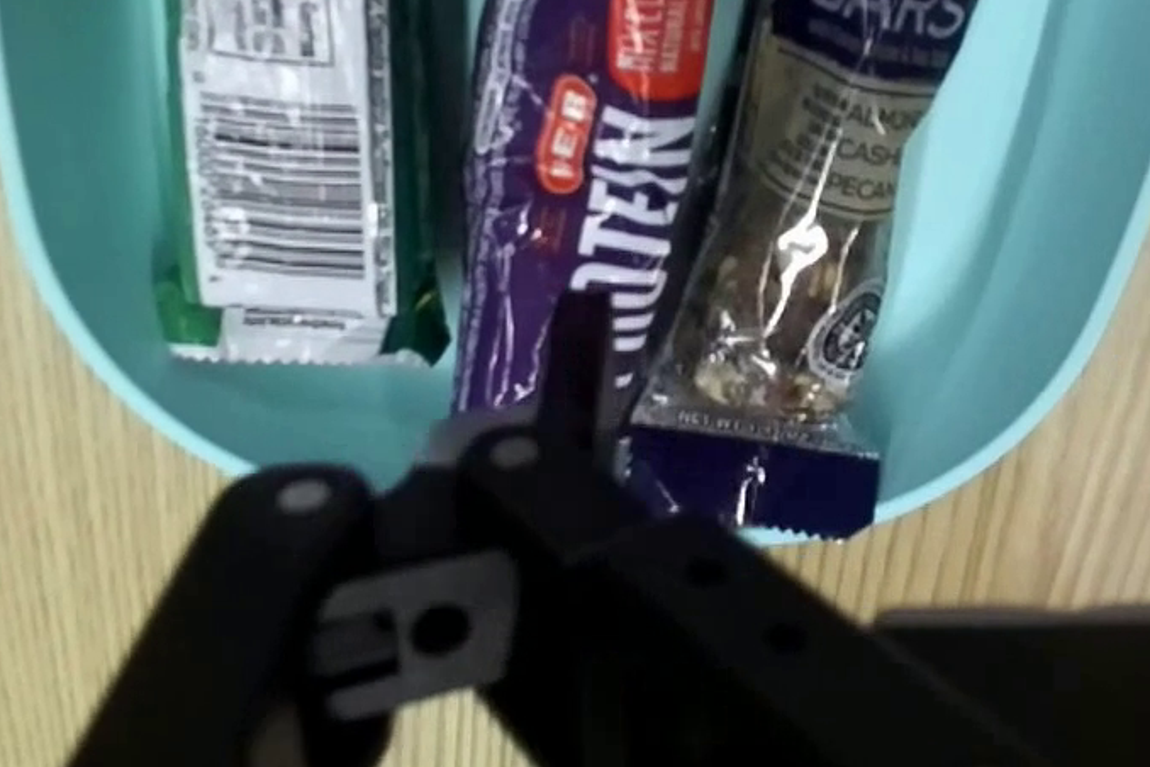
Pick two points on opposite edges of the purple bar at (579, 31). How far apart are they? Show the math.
Actual size ≈ 3.4 cm
Opposite edges: (485, 5), (706, 67)
Size in pixels = √((706 - 485)² + (67 - 5)²) = 230 px
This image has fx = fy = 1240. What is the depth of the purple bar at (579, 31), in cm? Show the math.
Depth = focal length · actual size / size in pixels = 1240 · 3.4 / 230 = 18.3 cm
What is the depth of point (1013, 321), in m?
0.23
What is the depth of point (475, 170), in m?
0.19
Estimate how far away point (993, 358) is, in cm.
22.7
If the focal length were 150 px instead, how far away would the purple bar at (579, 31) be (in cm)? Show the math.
Depth = focal length · actual size / size in pixels = 150 · 3.4 / 230 = 2.2 cm
